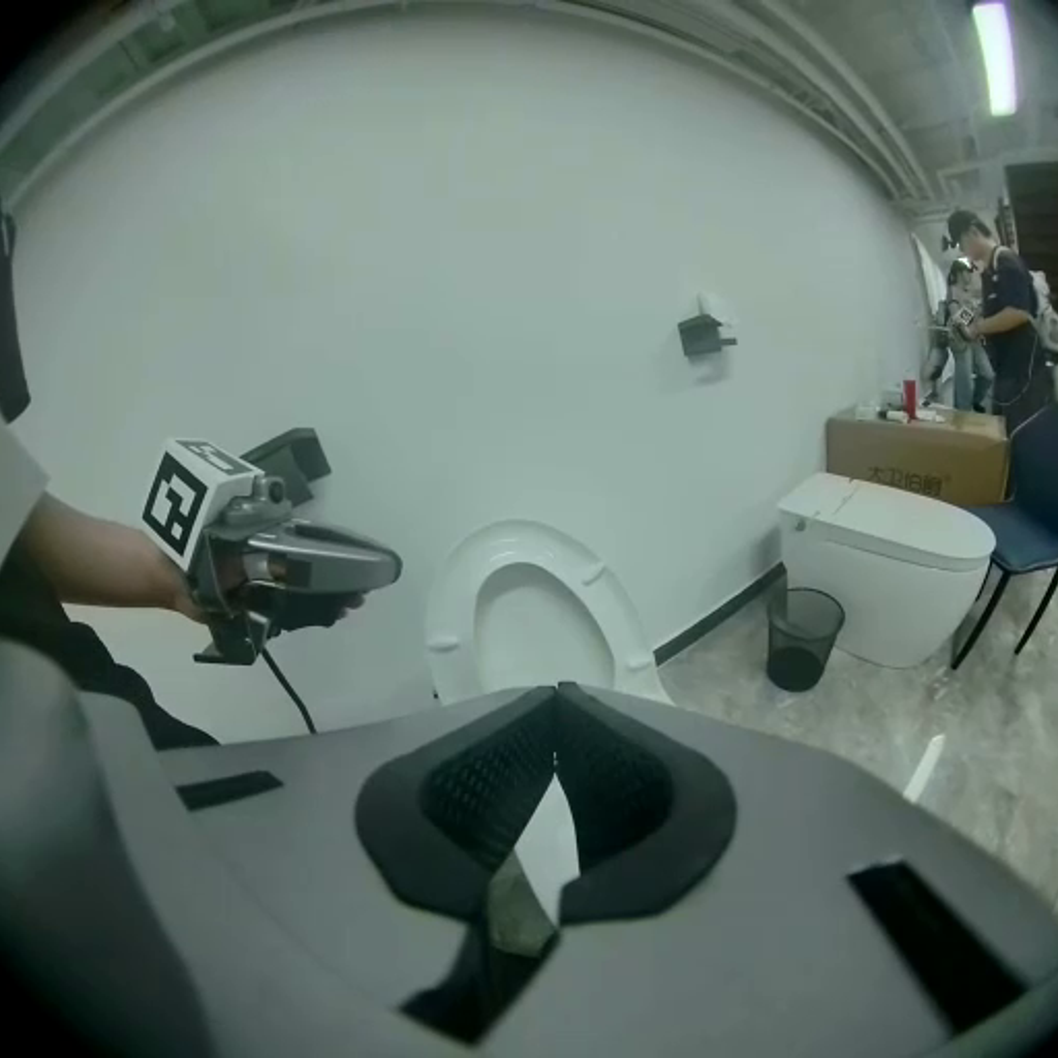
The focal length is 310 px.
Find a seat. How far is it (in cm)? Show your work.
Position in the image: (521, 610)
Edge pixels: (426, 612), (635, 610)
Size in the image = √((635 − 426)² + (612 − 610)²) = 209 px
True size ≈ 35.0 cm
Depth = focal length × true size / size in the image = 310 × 35.0 / 209 = 51.9 cm
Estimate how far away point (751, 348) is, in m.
0.87
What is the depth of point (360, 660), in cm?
68.0
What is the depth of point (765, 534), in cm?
112.6
